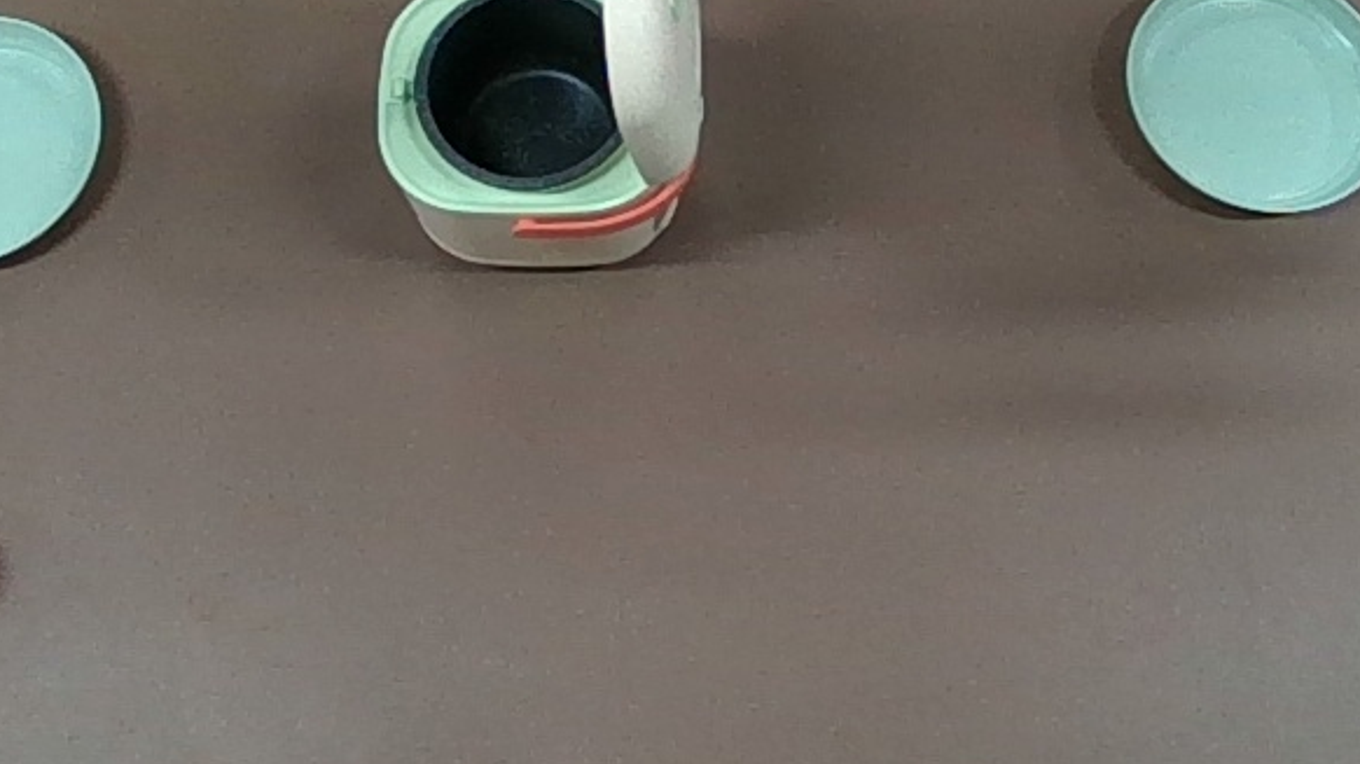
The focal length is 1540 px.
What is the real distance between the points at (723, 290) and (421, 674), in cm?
33.3
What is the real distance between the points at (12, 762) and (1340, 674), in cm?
86.8
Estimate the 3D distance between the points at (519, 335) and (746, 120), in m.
0.23
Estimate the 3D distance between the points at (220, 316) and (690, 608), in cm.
39.4
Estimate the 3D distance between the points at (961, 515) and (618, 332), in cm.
26.7
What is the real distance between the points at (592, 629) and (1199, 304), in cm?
48.6
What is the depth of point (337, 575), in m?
1.05
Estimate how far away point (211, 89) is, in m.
1.17
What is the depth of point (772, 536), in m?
1.05
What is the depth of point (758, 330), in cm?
109.7
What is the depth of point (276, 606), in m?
1.04
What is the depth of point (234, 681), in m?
1.02
